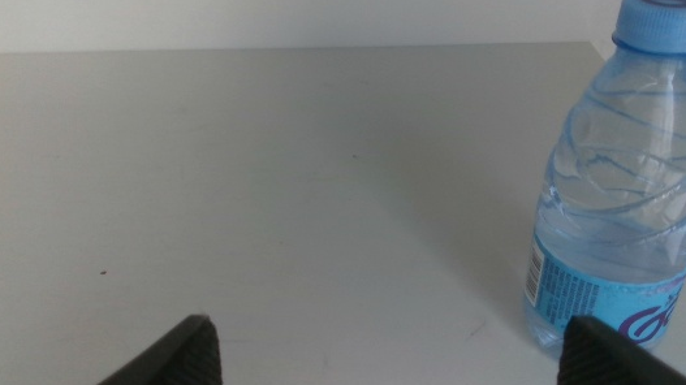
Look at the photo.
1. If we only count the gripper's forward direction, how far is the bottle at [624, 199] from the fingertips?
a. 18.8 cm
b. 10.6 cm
b
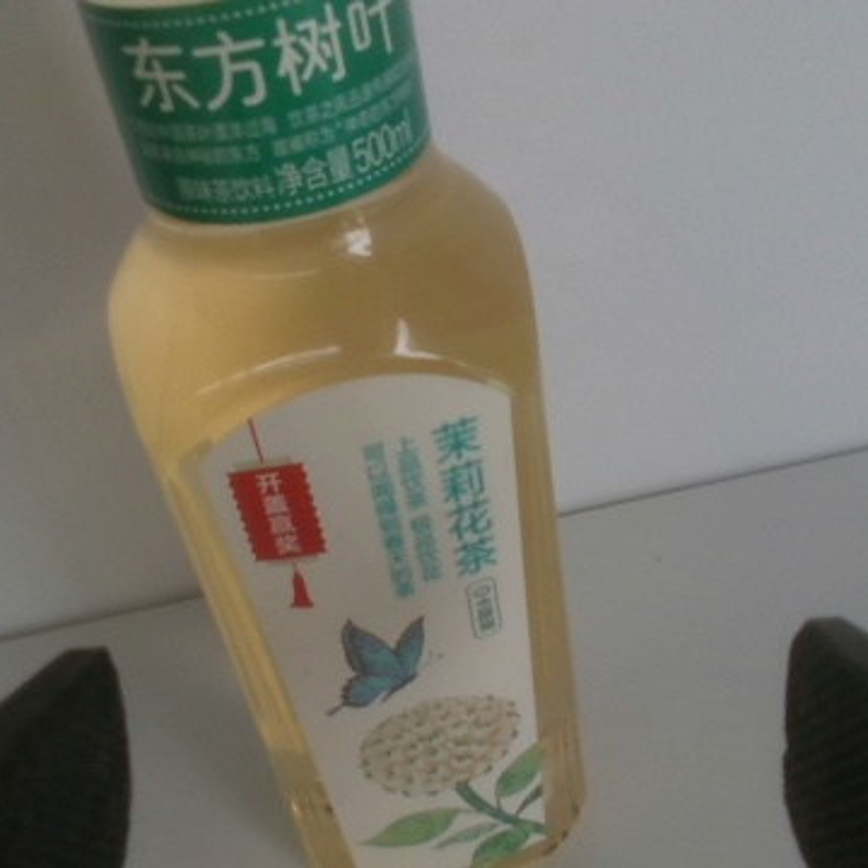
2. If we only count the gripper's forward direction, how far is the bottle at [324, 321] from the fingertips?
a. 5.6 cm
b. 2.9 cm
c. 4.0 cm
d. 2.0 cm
c
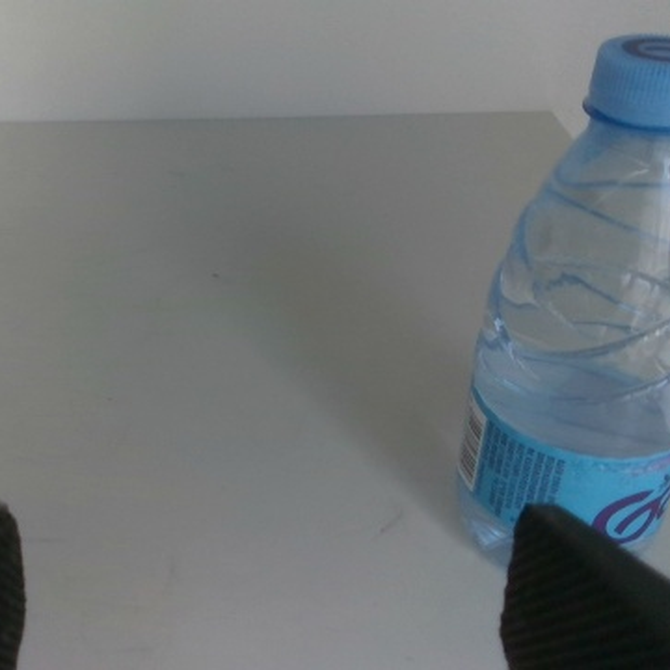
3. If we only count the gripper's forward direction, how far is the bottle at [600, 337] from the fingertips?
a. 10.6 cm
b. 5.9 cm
a
